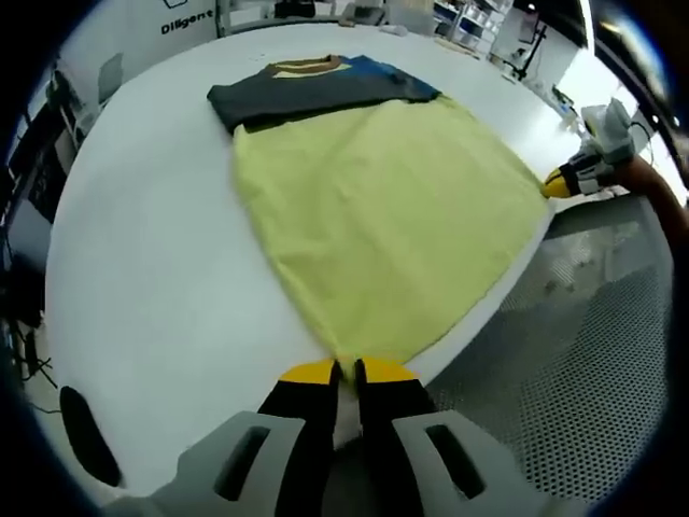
Which is more close to camera, the surface at [213, 333] or the surface at [480, 134]? Answer: The surface at [213, 333] sits closer.
Distance from camera: which is greater, the surface at [439, 102] or the surface at [282, 336]? Answer: The surface at [439, 102] is further away.
how far away is the surface at [241, 334] from the camera in this shot Answer: That's 0.138 meters.
